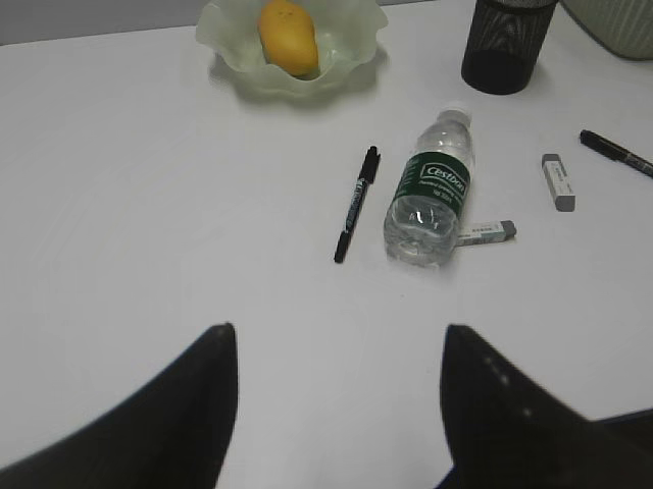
As for the surface at 251,88 and the surface at 195,219, the farther away is the surface at 251,88.
From the surface at 195,219 to the surface at 419,220 it is 20.1 centimetres.
The photo places the surface at 170,371 at a depth of 9.4 centimetres.
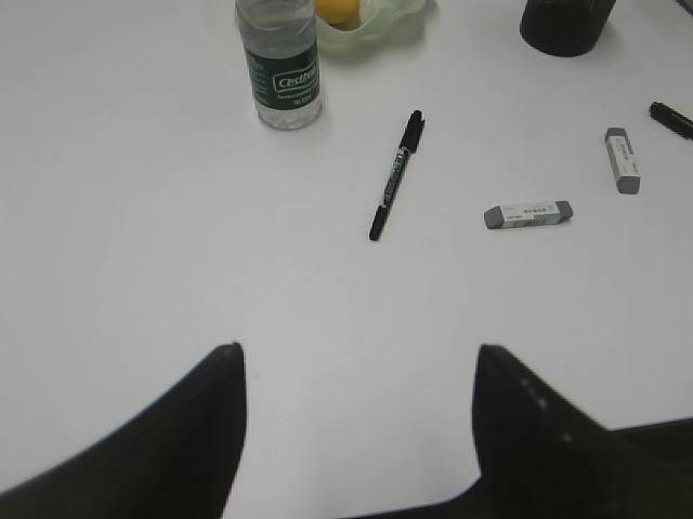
As for the surface at 526,279 and the surface at 90,127, the farther away is the surface at 90,127.
From the surface at 401,115 to the surface at 655,311 it is 25.7 centimetres.
The photo places the surface at 197,463 at a depth of 8.9 centimetres.
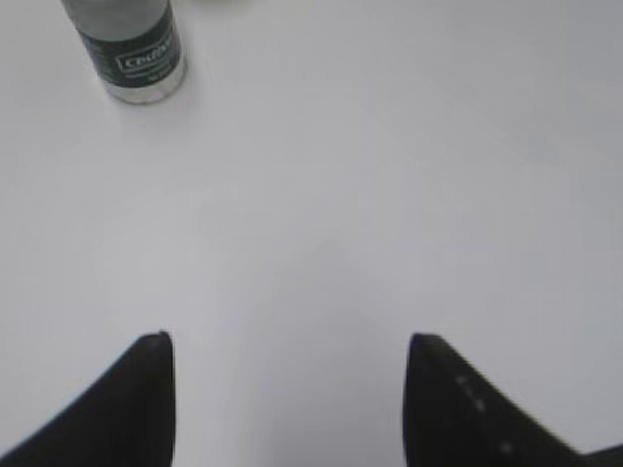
As for the surface at 237,441 and the surface at 270,90, the farther away is the surface at 270,90.
From the surface at 3,82 to the surface at 270,90 it is 18.3 centimetres.
The photo places the surface at 118,329 at a depth of 38.7 centimetres.
